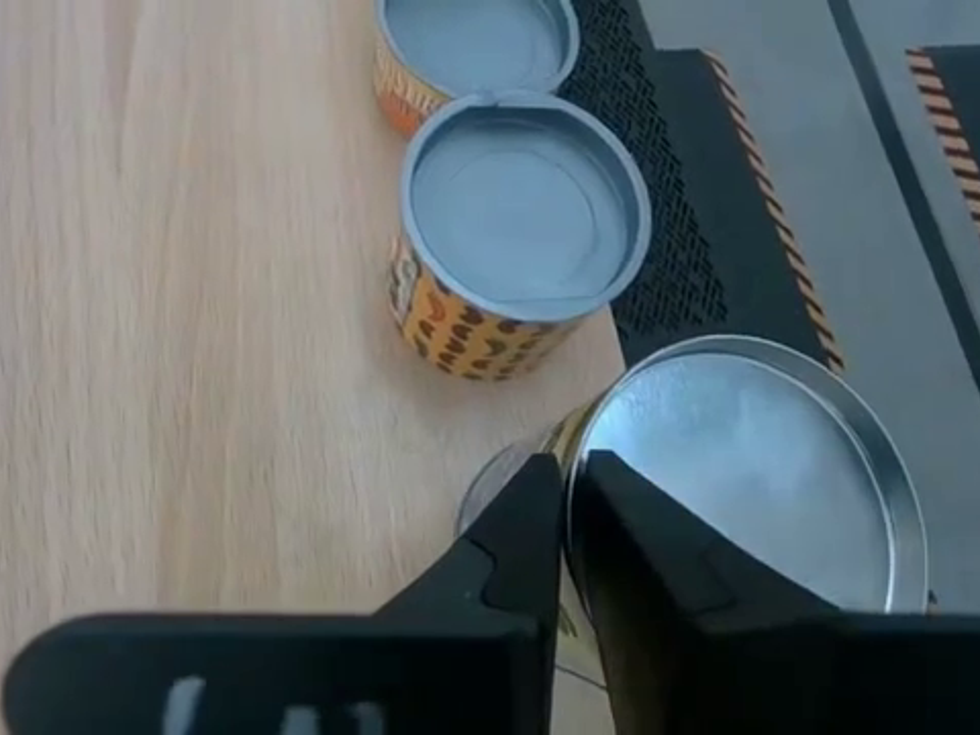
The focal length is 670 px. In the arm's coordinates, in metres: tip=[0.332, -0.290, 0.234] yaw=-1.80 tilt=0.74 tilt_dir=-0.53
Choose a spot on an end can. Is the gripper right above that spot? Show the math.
End can: at (744, 491)
Where the gripper would land: (465, 541)
Offset right in the image: about 0.029 m
Offset up in the image: about 0.001 m
Image right, in the arm's axes = (cos(yaw), sin(yaw)) = (cos(-1.80), sin(-1.80)) = (-0.227, -0.974)
Image up, in the arm's axes = (-sin(yaw), cos(yaw)) = (0.974, -0.227)
Move = offset right * image right + offset up * image up = 0.029 * (-0.227, -0.974) + 0.001 * (0.974, -0.227) = (-0.006, -0.028) m
Goal = tip + move = (0.332, -0.290) + (-0.006, -0.028) = (0.326, -0.318) m
Distance to move = sqrt((-0.006)^2 + (-0.028)^2) = 0.029 m
Lined up (within 0.02 m)? 0.029 >= 0.02, so no
